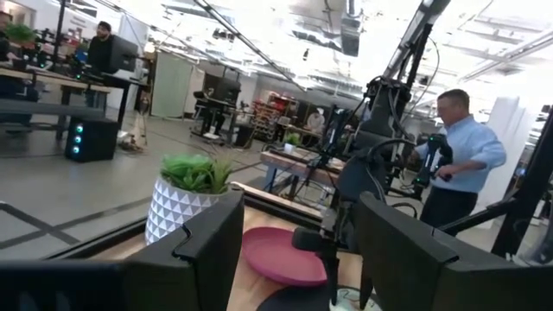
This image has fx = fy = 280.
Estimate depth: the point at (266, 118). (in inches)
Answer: Around 246.9 in
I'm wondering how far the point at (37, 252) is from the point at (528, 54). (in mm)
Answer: Around 6599 mm
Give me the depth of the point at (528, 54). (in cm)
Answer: Around 439.5 cm
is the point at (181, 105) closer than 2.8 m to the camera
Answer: No
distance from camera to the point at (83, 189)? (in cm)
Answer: Around 316.4 cm
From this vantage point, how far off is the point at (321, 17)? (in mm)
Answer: Around 5285 mm
